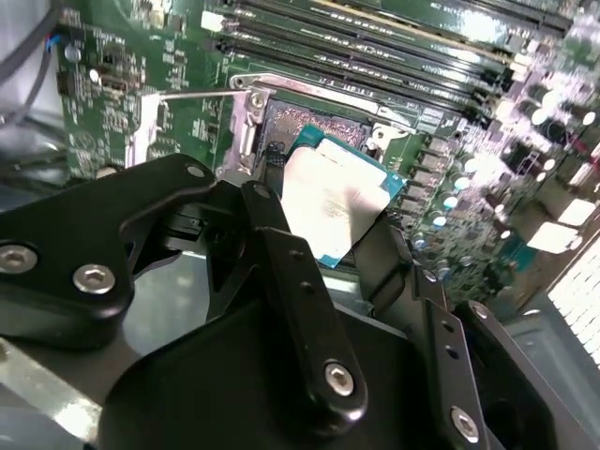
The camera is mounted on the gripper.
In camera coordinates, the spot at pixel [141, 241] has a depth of 0.089 m.
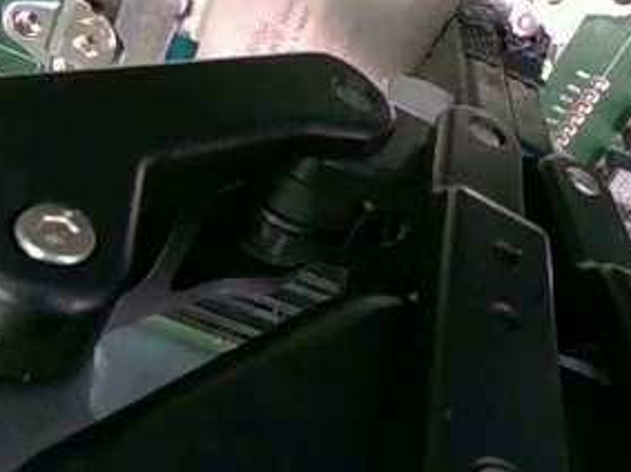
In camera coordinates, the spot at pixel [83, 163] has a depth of 0.083 m.
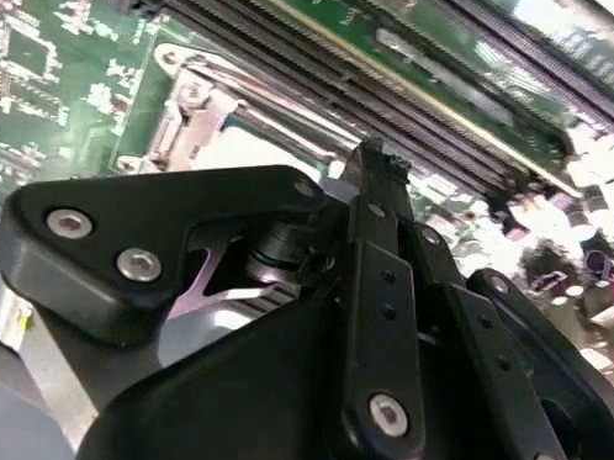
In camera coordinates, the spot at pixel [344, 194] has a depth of 0.128 m.
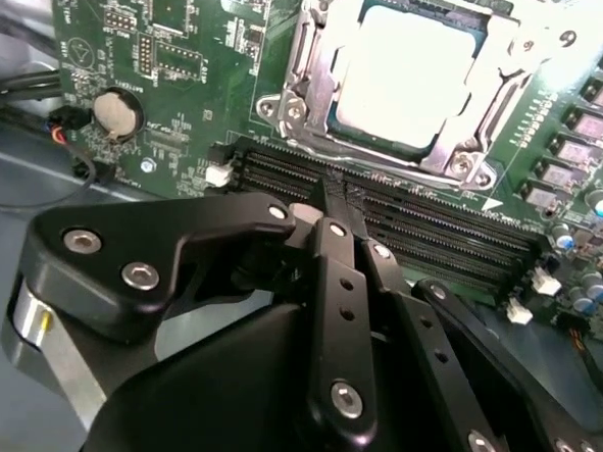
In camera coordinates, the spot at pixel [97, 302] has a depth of 0.066 m.
